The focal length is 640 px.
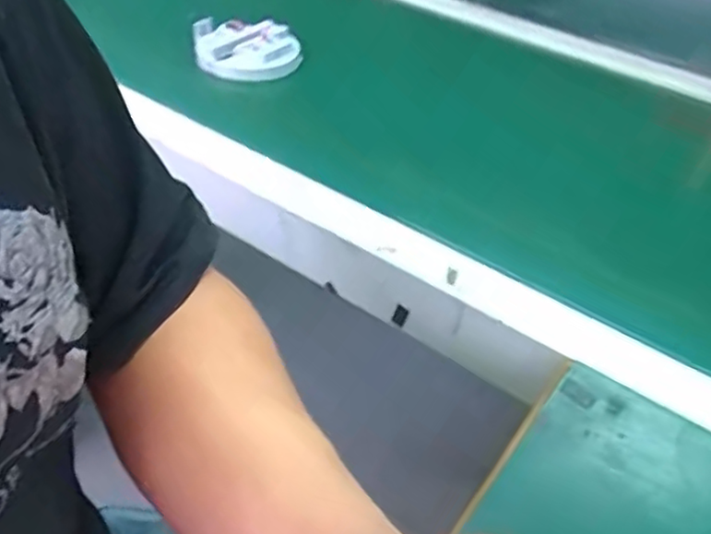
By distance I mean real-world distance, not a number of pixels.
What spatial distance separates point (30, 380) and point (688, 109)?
685 millimetres

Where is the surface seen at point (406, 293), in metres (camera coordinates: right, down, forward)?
(0.035, 0.018, 0.439)

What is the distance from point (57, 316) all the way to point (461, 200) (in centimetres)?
116.9

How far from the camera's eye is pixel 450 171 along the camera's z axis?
49.51 inches

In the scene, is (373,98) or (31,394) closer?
(31,394)

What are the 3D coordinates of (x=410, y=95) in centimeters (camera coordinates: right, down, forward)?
(10.2, -31.5, 117.3)

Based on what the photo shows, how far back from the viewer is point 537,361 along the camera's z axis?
0.392m

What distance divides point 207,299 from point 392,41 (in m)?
1.046

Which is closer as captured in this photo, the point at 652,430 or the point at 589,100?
the point at 652,430

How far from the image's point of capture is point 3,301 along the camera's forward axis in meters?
0.198

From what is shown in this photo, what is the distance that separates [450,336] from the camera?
0.434 meters

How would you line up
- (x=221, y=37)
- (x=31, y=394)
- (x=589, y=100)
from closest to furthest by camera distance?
(x=31, y=394)
(x=221, y=37)
(x=589, y=100)

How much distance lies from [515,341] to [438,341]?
0.065 metres

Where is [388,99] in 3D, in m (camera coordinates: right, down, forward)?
(0.065, -0.325, 1.239)

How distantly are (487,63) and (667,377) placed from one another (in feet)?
2.108

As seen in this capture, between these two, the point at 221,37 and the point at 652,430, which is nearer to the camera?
the point at 652,430

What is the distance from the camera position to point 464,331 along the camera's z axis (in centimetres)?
42.2

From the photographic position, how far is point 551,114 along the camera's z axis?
34.91 inches

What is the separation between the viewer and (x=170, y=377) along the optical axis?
0.273m

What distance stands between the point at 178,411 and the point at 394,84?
1.056 metres

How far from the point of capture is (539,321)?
428 mm

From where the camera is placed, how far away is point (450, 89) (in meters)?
1.055

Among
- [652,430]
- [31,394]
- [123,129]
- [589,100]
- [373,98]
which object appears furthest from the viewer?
[373,98]
